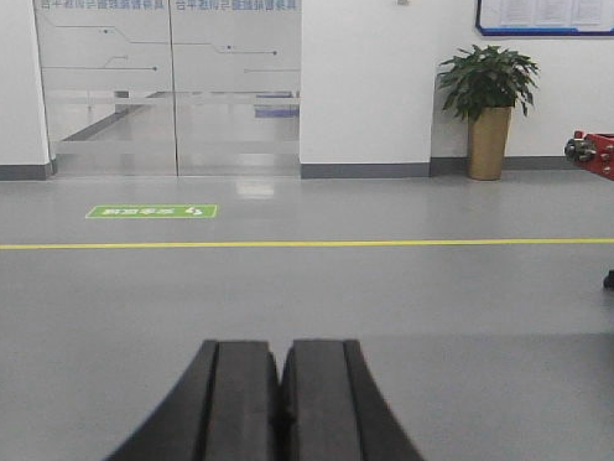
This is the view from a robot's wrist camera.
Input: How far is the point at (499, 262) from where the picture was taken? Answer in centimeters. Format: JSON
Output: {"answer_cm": 280.9}
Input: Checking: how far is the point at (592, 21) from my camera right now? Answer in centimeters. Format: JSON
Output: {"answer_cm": 440.0}
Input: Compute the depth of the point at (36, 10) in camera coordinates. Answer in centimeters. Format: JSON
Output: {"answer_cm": 388.7}
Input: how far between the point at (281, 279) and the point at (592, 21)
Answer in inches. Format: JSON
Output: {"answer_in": 127.9}
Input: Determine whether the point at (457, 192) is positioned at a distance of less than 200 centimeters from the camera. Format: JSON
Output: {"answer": false}
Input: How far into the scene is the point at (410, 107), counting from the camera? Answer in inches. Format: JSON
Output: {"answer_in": 168.5}
